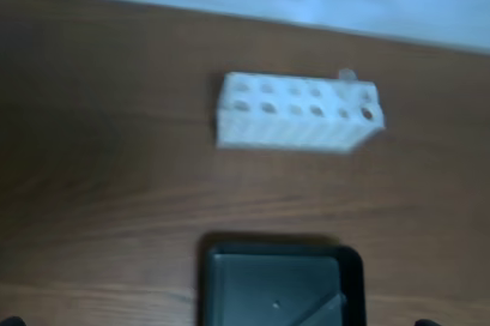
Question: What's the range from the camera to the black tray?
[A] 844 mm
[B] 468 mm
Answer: B

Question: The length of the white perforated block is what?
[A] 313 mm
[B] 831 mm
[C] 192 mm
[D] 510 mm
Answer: C

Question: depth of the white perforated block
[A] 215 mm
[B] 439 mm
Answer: B

